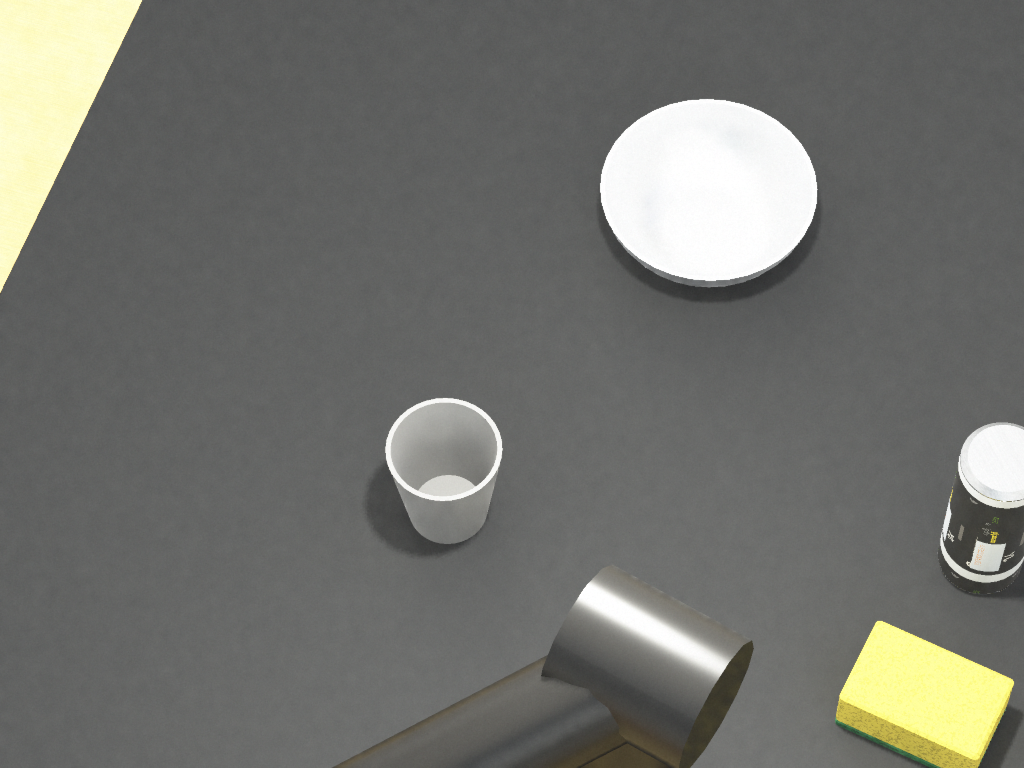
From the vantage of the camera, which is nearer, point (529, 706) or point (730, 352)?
point (529, 706)

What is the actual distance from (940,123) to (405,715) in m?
0.564

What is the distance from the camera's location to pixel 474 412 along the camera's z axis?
6.187 ft

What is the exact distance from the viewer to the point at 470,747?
134.4cm

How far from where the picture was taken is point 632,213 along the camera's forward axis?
2.033m

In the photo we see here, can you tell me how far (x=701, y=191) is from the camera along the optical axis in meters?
2.052

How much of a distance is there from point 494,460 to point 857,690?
263 millimetres

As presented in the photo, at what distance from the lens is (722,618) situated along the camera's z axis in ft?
6.231

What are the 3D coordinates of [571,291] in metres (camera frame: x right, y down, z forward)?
(0.039, -0.061, 2.019)

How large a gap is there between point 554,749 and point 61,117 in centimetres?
182.8

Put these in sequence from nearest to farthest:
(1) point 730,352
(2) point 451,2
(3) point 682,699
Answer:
(3) point 682,699, (1) point 730,352, (2) point 451,2

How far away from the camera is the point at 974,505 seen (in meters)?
1.810

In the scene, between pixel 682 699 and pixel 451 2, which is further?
pixel 451 2

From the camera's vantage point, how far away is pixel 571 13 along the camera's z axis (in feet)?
6.996

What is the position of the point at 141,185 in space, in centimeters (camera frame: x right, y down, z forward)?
(-25.1, -13.5, 206.6)

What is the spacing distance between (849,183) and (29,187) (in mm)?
1190

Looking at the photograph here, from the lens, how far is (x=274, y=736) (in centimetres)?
186.4
